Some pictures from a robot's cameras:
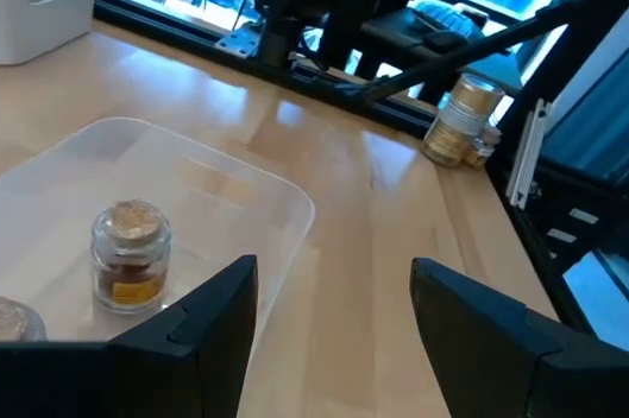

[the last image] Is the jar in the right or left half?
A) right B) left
B
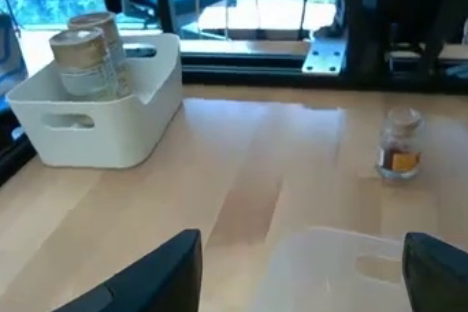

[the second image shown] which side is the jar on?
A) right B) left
A
